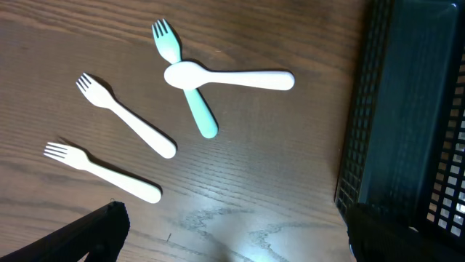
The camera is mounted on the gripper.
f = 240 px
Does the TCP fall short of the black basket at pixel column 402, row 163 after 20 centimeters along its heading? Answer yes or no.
no
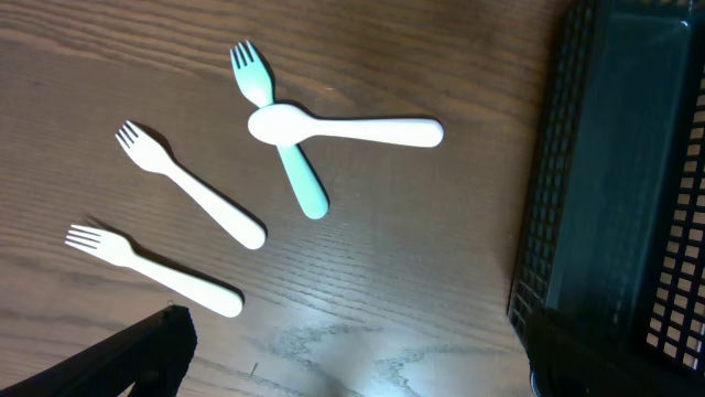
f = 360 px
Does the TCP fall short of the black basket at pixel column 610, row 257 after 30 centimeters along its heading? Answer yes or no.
no
